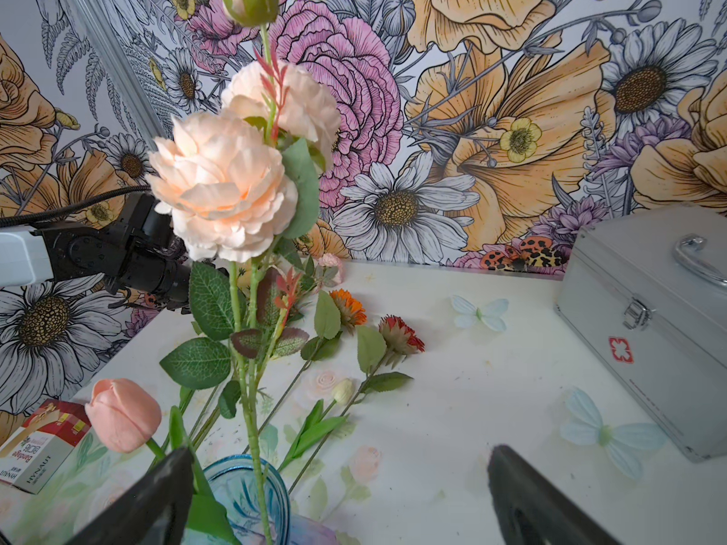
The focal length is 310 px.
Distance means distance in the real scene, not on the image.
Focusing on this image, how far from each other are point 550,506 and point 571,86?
58.3 centimetres

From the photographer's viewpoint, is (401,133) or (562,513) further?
(401,133)

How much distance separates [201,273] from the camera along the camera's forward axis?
0.591 feet

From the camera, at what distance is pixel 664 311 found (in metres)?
0.38

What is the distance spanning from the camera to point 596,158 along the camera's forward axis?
1.749 ft

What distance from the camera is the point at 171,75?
68.3cm

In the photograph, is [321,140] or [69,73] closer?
[321,140]

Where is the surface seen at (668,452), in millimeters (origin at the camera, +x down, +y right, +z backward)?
(203, 367, -390)

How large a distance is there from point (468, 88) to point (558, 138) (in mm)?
166

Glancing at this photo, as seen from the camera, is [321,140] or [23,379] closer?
[321,140]

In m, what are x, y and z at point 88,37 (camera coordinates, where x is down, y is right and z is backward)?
(-0.479, -0.601, -0.640)

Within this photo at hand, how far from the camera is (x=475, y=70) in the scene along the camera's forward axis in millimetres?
513

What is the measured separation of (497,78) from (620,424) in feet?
1.62

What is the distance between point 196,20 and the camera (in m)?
0.60

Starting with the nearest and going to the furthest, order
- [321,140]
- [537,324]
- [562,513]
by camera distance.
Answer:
1. [562,513]
2. [321,140]
3. [537,324]

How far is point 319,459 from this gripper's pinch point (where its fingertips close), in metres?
0.39

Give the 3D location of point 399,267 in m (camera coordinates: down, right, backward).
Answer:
(-0.009, 0.079, -0.716)

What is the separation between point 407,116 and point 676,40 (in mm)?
350

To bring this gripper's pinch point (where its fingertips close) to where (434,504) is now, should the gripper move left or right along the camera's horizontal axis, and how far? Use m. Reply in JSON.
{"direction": "right", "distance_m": 0.093}

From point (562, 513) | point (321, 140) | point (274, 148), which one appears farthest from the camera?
point (321, 140)

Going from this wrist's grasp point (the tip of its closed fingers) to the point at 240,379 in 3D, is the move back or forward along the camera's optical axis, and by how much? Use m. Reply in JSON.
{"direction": "forward", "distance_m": 0.100}

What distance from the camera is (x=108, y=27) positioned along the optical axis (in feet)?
2.16

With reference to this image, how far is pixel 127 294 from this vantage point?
2.408ft

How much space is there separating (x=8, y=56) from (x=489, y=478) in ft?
3.03

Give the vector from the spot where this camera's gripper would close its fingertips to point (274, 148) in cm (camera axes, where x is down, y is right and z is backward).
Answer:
(-11.4, -4.0, -6.4)

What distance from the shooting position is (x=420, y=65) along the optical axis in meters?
0.53

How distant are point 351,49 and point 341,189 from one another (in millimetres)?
256
